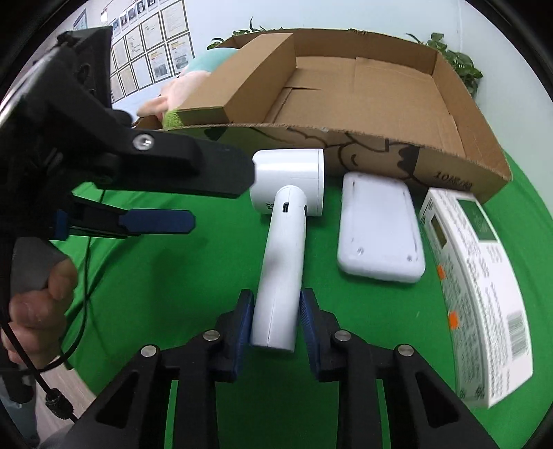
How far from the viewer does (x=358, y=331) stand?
0.395 feet

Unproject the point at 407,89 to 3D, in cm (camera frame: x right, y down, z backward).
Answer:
(22.0, -24.9, -23.8)

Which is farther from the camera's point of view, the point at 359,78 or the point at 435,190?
the point at 359,78

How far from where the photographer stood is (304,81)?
0.28 m

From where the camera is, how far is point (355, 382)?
0.05 meters

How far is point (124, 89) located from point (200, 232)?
2.43 m

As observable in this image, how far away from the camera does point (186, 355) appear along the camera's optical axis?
0.205 ft

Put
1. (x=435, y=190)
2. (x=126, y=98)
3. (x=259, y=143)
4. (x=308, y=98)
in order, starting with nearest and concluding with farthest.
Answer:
(x=435, y=190) → (x=259, y=143) → (x=308, y=98) → (x=126, y=98)

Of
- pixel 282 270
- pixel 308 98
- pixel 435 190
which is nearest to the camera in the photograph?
pixel 282 270

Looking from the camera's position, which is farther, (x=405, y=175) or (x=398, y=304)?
(x=405, y=175)

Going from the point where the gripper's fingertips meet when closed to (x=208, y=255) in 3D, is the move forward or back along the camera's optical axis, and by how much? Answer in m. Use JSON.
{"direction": "forward", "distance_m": 0.042}

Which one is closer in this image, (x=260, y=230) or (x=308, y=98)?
(x=260, y=230)

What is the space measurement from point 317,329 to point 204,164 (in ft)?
0.25

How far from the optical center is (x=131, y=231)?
0.13 metres

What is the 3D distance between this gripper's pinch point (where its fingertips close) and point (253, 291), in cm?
2.5

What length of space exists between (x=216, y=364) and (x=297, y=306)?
57mm

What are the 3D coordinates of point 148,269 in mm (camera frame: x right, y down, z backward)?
(-117, 29, -167)

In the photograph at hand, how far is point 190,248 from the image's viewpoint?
17.7 centimetres

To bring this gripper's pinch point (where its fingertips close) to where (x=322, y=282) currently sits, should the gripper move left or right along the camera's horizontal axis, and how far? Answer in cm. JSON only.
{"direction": "right", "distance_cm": 3.1}

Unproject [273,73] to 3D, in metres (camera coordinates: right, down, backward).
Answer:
(-0.005, -0.233, -0.233)

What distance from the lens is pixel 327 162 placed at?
0.19 metres

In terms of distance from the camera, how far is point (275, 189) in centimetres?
15.2

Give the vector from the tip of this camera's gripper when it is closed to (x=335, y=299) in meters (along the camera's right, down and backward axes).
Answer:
(0.039, 0.006, -0.007)

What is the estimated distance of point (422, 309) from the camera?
0.12m

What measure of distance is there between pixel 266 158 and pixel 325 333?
0.13m

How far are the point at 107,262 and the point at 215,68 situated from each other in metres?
0.29

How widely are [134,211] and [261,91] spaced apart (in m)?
0.21
